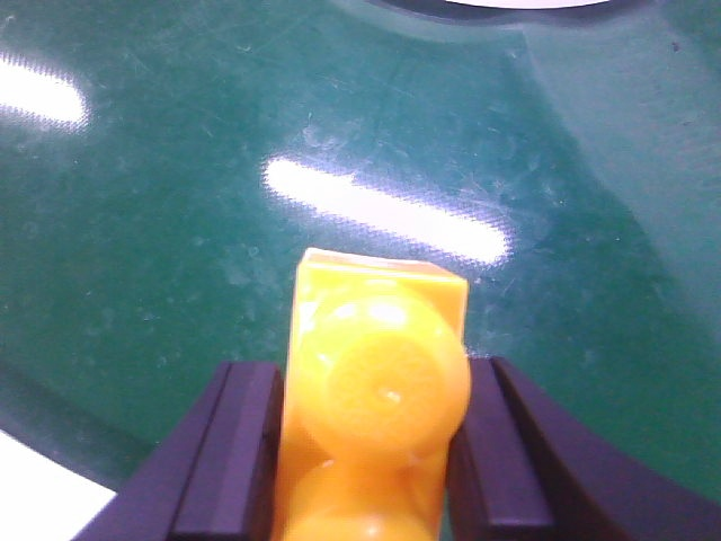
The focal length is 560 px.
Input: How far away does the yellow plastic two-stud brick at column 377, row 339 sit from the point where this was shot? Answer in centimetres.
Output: It's about 9.1 centimetres away.
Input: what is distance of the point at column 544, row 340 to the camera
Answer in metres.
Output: Looks like 0.384 metres.
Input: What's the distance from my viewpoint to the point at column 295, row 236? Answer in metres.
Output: 0.416 metres from the camera.
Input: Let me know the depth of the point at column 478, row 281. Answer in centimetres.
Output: That's 40.5 centimetres.
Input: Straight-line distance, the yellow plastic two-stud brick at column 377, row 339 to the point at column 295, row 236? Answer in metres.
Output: Around 0.330 metres.
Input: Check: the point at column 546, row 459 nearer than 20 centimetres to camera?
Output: Yep.
